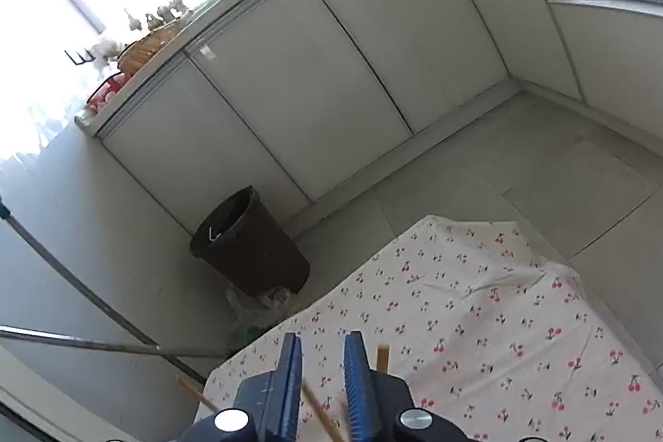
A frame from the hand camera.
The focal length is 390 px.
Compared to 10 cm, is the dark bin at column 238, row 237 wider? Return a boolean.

True

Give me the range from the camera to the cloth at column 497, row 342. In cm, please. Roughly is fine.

Around 38 cm.

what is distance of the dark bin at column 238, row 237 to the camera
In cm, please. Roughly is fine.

Around 101 cm.

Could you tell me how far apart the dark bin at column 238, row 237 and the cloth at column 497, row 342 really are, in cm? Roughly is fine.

Around 76 cm.

